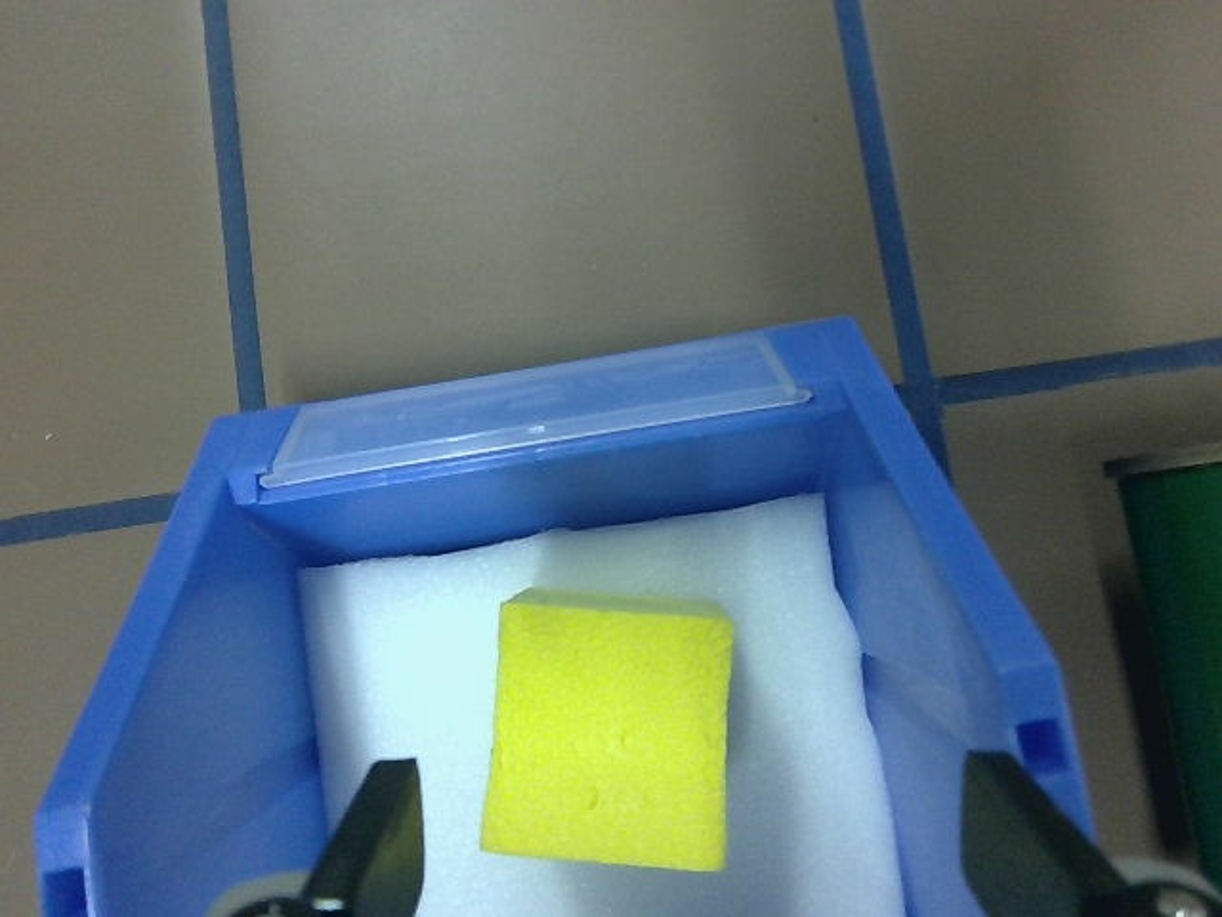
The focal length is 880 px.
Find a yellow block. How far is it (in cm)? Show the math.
Position in the image: (611, 726)
Endpoints: (492, 721), (726, 740)
Span in pixels = √((726 − 492)² + (740 − 721)²) = 235 px
Real span ≈ 5.7 cm
Distance = focal length × real span ÷ span in pixels = 880 × 5.7 ÷ 235 = 21.3 cm
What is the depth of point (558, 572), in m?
0.280
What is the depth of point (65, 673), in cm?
31.7
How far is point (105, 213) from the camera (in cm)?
33.5
